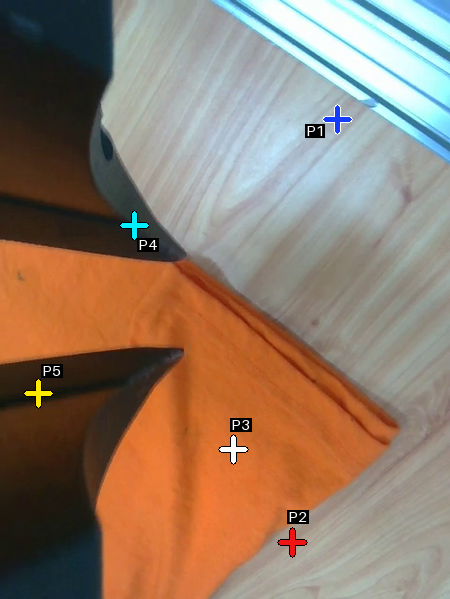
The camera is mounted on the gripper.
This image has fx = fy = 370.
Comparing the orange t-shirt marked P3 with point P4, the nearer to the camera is point P4.
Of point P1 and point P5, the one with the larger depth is point P1.
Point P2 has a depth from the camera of 20 cm.
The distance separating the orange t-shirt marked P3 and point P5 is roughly 15 cm.
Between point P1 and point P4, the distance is 11 cm.
